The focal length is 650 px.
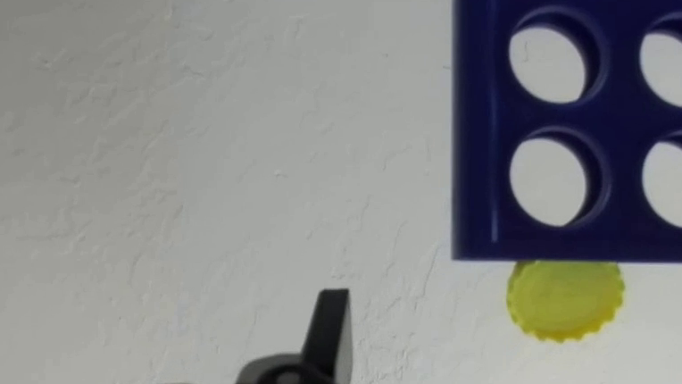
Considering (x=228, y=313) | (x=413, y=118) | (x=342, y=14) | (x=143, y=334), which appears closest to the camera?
(x=143, y=334)

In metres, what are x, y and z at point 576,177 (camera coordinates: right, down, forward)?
(0.163, -0.010, 0.441)

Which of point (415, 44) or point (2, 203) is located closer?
point (2, 203)

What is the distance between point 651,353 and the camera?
48.6 cm

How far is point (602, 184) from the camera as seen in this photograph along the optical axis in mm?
161

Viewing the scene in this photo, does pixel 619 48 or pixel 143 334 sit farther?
pixel 143 334

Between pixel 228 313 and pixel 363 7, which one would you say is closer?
pixel 228 313

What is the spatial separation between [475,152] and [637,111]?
4.4 cm

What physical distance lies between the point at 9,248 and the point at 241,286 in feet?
0.29

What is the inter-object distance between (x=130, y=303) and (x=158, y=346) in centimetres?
2.0

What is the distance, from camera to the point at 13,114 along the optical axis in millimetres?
241

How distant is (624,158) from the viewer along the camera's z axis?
16.0cm

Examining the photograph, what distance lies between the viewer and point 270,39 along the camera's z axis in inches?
12.03

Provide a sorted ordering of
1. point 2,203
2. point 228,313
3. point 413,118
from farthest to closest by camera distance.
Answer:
point 413,118 → point 228,313 → point 2,203

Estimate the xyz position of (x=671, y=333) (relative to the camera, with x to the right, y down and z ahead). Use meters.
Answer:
(0.270, 0.116, 0.507)

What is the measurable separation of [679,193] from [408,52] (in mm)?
314

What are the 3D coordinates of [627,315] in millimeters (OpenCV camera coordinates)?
(215, 93, 469)

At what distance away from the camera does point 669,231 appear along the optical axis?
15.8 cm

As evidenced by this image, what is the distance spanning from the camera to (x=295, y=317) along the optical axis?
0.981ft

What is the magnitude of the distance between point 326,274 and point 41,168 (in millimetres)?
128

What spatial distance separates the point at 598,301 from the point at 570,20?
74mm

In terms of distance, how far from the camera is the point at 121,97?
26.4 cm

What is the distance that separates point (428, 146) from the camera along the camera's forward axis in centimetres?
35.9
